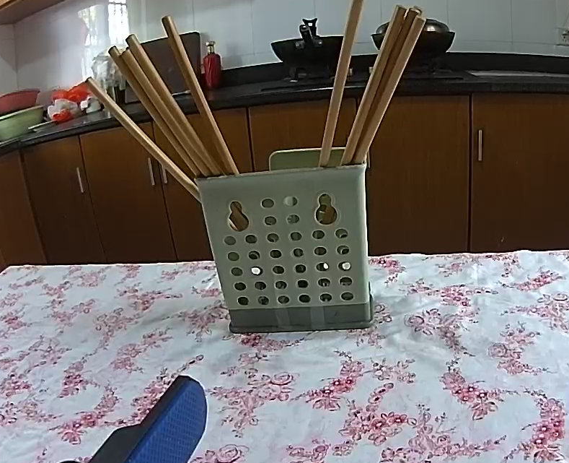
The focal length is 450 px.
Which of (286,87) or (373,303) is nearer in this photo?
(373,303)

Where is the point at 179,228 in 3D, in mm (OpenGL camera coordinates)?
(-418, 13, -1729)

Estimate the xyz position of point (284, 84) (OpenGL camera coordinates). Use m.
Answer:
(-0.017, 0.557, -1.642)

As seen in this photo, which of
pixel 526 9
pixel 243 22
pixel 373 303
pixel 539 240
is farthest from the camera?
pixel 243 22

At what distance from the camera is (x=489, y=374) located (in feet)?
0.947

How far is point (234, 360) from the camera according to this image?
0.355m

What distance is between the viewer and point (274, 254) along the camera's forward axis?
36.0cm

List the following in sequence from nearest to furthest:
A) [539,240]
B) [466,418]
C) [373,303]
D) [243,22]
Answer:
[466,418] → [373,303] → [539,240] → [243,22]

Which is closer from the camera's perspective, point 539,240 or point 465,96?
point 465,96

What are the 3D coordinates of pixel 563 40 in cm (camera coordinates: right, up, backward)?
(122.1, 90.9, -161.4)

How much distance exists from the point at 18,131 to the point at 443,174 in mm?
2098

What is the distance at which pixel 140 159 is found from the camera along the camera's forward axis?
1659 mm

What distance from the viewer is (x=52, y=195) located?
1.825 metres

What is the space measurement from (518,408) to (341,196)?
7.79 inches

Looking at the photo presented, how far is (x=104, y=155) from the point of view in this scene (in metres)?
1.692

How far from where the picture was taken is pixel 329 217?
0.345m

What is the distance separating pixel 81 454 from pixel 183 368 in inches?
4.59

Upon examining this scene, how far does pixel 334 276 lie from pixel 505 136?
1.248 meters

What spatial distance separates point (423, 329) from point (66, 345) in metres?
0.347

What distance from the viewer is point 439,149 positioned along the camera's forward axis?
140.7cm

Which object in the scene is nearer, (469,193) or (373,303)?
(373,303)

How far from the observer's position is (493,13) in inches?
65.47

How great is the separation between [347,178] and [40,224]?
6.570 feet
